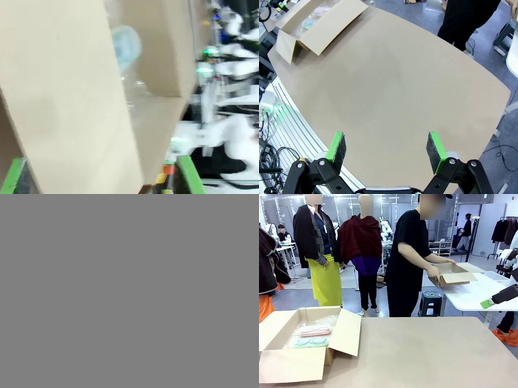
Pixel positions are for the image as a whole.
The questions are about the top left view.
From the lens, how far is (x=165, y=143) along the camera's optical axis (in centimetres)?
37.3

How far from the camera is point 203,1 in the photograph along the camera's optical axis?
2.799 metres

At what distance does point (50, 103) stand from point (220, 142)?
3.674 feet

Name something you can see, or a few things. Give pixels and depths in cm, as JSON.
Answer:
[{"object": "big brown box", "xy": [48, 72], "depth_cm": 16.7}]

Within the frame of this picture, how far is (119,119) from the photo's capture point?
0.251 meters

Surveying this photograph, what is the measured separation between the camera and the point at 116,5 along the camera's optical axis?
1.533 feet

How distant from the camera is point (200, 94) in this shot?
2438mm

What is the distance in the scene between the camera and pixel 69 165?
189 mm

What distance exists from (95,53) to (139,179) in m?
0.158

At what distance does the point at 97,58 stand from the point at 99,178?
4.05 inches

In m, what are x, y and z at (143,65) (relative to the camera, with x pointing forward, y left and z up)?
(0.509, -0.027, 0.060)

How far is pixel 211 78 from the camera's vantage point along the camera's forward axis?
7.836ft

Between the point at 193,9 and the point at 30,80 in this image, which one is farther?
the point at 193,9

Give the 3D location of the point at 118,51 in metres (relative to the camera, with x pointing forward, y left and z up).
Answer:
(0.394, 0.016, 0.068)

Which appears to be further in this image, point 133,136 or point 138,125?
point 138,125

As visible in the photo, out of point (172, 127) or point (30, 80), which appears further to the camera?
point (172, 127)

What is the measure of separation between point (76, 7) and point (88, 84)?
0.061 m

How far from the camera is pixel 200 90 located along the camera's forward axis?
2422 mm
